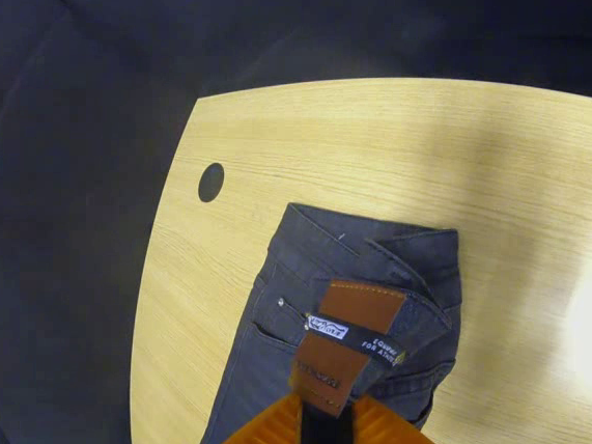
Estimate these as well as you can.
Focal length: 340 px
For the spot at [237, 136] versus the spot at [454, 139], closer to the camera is the spot at [454, 139].
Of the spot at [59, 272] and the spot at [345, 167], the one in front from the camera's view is the spot at [345, 167].
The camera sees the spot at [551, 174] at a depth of 0.177 meters.
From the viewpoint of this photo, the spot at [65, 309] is 0.396 meters away.
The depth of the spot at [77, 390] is 0.418 meters.
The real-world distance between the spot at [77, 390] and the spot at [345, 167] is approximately 0.586 meters.
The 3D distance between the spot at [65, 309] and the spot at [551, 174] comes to 0.590 meters.
